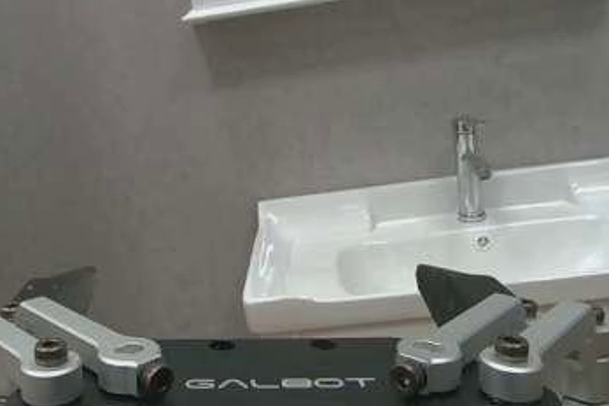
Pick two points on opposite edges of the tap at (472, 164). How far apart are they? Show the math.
Physical size ≈ 19.3 cm
Edges: (470, 117), (476, 220)
Size in pixels = sqrt((476 - 470)^2 + (220 - 117)^2) = 103 px
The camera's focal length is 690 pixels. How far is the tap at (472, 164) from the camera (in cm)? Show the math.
Distance from the camera = focal length * physical size / size in pixels = 690 * 19.3 / 103 = 129.3 cm
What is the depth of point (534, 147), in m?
1.304
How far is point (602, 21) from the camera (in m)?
1.265
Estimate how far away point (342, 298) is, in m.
0.899
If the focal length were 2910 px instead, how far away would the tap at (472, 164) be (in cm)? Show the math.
Distance from the camera = focal length * physical size / size in pixels = 2910 * 19.3 / 103 = 545.3 cm
